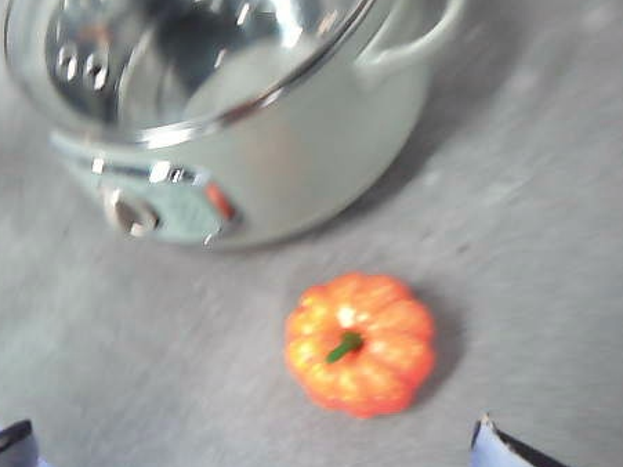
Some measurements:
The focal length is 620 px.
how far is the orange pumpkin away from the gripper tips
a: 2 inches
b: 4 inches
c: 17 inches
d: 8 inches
d: 8 inches
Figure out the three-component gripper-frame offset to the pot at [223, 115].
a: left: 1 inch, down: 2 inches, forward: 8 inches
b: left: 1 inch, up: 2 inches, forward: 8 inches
b: left: 1 inch, up: 2 inches, forward: 8 inches
